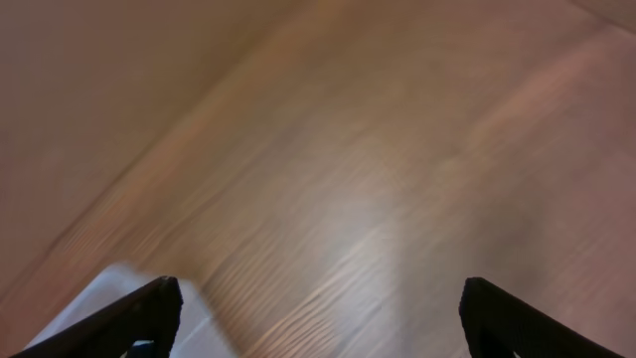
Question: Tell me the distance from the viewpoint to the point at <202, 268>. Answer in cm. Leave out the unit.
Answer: 48.7

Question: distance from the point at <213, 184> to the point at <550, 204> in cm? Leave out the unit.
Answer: 46.6

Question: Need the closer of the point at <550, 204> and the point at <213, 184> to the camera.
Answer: point at <550, 204>

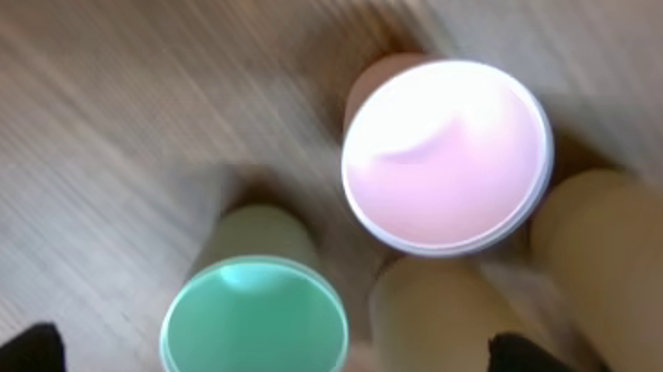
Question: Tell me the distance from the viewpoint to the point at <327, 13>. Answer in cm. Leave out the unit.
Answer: 28.2

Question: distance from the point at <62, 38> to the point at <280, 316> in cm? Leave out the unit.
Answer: 17.7

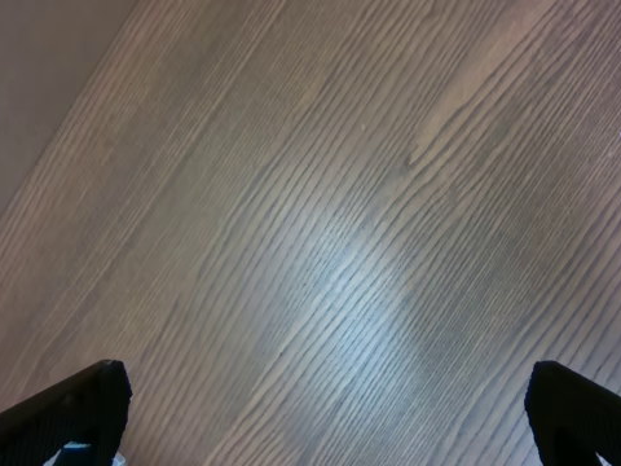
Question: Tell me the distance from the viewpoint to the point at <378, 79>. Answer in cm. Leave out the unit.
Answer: 41.1

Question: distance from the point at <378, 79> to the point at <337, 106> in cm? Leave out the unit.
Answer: 4.8

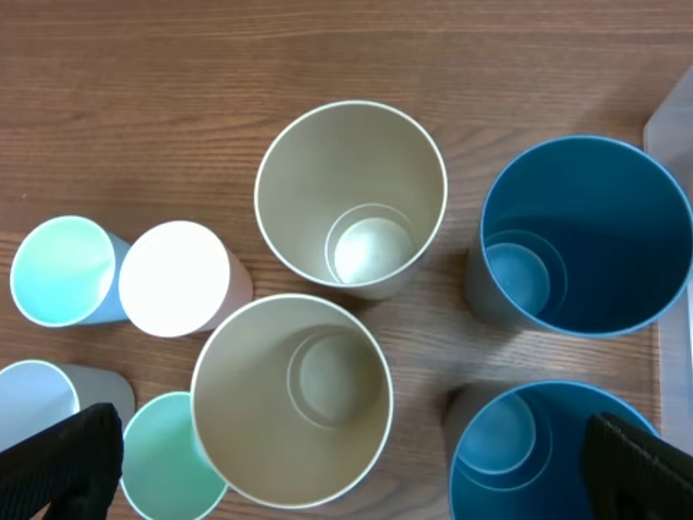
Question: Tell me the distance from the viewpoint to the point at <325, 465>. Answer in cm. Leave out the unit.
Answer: 24.4

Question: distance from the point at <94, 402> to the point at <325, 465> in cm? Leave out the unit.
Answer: 18.6

